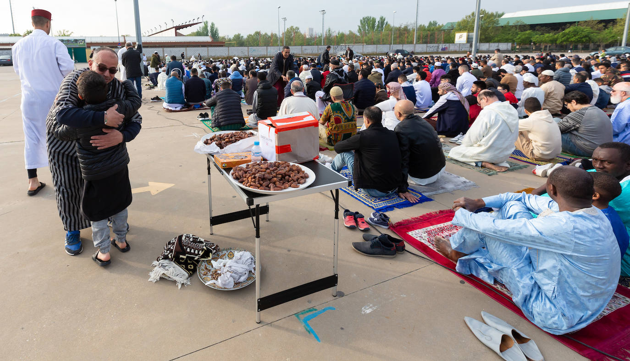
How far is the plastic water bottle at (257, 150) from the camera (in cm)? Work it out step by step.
Endpoints: (255, 140), (256, 161)
Actual size ≈ 17.8 cm
Size in the image = √((256 - 255)² + (161 - 140)²) = 21 px
Focal length ≈ 370 px
Depth = focal length · actual size / size in the image = 370 · 17.8 / 21 = 313.6 cm
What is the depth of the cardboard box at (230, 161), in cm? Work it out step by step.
Endpoints: (214, 161), (251, 159)
Actual size ≈ 30.0 cm
Size in the image = √((251 - 214)² + (161 - 159)²) = 37 px
Depth = focal length · actual size / size in the image = 370 · 30.0 / 37 = 300.0 cm
